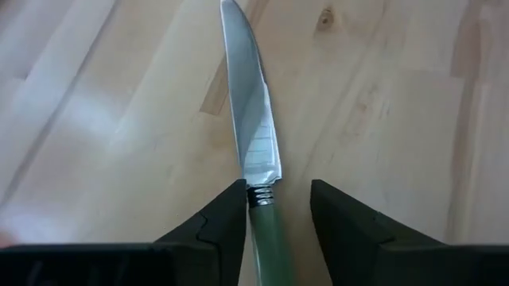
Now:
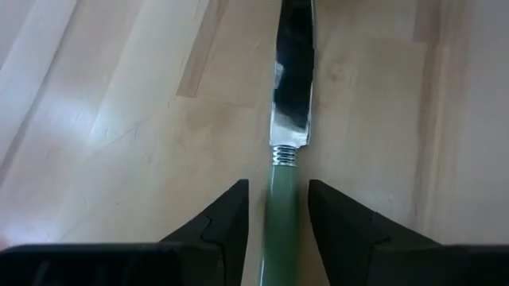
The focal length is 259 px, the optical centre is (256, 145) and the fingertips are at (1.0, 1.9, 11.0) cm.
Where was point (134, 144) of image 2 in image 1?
[154, 156]
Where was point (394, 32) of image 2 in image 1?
[430, 65]
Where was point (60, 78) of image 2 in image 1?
[86, 83]
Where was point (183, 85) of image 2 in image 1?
[207, 101]
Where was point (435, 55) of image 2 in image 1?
[473, 91]
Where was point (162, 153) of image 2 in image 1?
[182, 168]
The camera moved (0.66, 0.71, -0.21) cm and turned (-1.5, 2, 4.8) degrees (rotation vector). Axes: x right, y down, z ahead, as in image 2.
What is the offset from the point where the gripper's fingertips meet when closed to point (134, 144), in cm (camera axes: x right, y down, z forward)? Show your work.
In image 1: (154, 156)
Lens distortion: small
With the camera's turn undone = (154, 156) rotated by (1.5, -2, -4.8) degrees = (145, 158)
Parallax in y = 158 - 144 = 14 px
Pixels from centre = 158 - 145 = 13 px
Depth = (focal length × move down - pixels from centre × move ahead) / parallax = (259 × 0.71 - 13 × (-0.21)) / 14 = (183.89 - (-2.73)) / 14 = 186.62 / 14 = 13.3 cm
Right of the camera = (x - centre x) × depth / focal length = (134 - 256) × 13.3 / 259 = -6.3 cm
Down from the camera = (y - centre y) × depth / focal length = (144 - 145) × 13.3 / 259 = -0.1 cm
Offset = (right, down, depth) - fingertips = (-6.3, -0.1, 13.3) - (1.0, 1.9, 11.0) = (-7.3, -2.0, 2.3) cm
Between the fingers? no
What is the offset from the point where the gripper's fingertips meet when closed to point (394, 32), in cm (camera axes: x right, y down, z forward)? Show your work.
In image 1: (430, 65)
Lens distortion: small
With the camera's turn undone = (430, 65) rotated by (1.5, -2, -4.8) degrees = (411, 46)
Parallax in x = 411 - 394 = 17 px
Pixels from centre = 411 - 256 = 155 px
Depth = (focal length × move right - pixels from centre × move ahead) / parallax = (259 × 0.66 - 155 × (-0.21)) / 17 = (170.94 - (-32.55)) / 17 = 203.49 / 17 = 12.0 cm
Right of the camera = (x - centre x) × depth / focal length = (394 - 256) × 12.0 / 259 = 6.4 cm
Down from the camera = (y - centre y) × depth / focal length = (32 - 145) × 12.0 / 259 = -5.2 cm
Offset = (right, down, depth) - fingertips = (6.4, -5.2, 12.0) - (1.0, 1.9, 11.0) = (5.4, -7.1, 1.0) cm
Between the fingers? no
